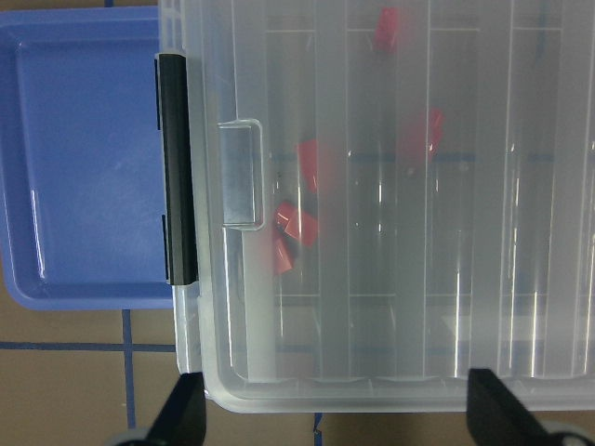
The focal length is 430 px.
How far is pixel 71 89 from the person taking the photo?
0.495 m

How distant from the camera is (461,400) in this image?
33.0 centimetres

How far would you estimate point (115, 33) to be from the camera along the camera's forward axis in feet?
1.562

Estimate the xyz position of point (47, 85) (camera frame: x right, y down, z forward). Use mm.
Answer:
(-290, -161, 494)

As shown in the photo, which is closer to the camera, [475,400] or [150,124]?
[475,400]

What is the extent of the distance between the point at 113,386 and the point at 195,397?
48.8cm

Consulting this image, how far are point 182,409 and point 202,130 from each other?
0.820 ft

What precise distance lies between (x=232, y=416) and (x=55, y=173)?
0.370 metres

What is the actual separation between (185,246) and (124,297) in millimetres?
220

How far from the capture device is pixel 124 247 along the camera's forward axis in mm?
520

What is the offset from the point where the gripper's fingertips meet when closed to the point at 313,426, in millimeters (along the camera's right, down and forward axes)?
(5, 196, 383)

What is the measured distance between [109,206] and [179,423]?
0.448 meters

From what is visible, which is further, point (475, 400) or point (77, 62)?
point (77, 62)

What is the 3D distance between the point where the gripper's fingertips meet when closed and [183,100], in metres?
0.244

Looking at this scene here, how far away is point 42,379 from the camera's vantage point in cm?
55.0

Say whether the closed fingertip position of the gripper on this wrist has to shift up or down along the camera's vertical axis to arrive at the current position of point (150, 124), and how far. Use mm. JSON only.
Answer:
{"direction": "up", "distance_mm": 174}

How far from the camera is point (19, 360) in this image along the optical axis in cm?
54.6

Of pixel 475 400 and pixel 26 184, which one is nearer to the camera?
pixel 475 400

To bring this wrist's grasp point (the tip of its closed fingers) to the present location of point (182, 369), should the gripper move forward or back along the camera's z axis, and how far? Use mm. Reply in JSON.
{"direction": "forward", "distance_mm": 181}

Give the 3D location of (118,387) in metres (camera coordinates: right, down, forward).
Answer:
(-0.231, 0.208, 0.549)

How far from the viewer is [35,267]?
52.3cm

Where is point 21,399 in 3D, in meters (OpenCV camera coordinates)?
(-0.360, 0.226, 0.554)

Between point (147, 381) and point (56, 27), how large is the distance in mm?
428

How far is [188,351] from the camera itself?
0.340 m

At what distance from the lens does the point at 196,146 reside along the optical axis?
0.333 meters
